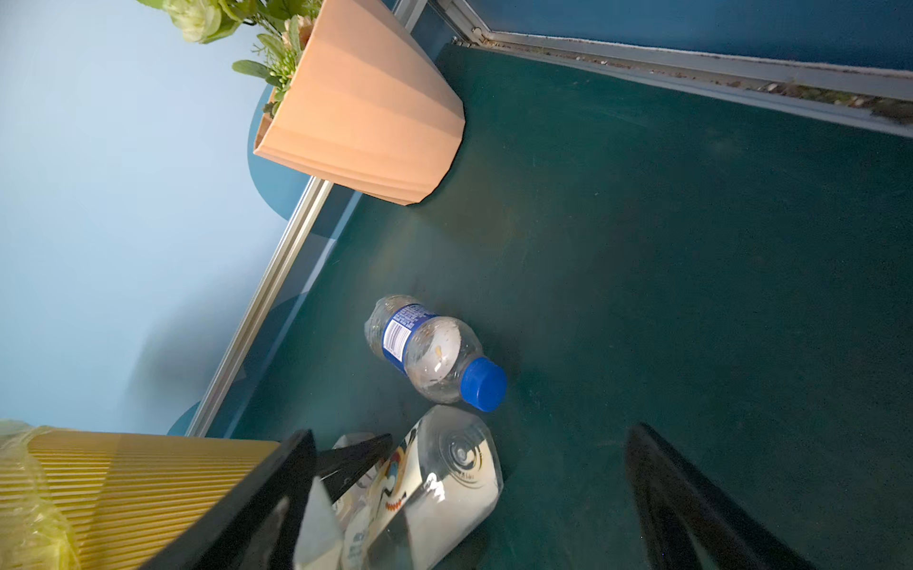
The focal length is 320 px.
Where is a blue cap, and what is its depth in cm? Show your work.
Pixel: (483, 386)
Endpoints: (463, 372), (504, 396)
Apparent size = sqrt((504 - 463)^2 + (396 - 372)^2) = 48 px
Real size ≈ 3.2 cm
Depth = focal length * real size / apparent size = 320 * 3.2 / 48 = 21.3 cm
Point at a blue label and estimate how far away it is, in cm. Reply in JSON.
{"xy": [407, 319], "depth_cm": 27.2}
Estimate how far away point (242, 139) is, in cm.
47.6
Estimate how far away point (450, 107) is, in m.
0.369
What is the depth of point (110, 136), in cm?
41.1
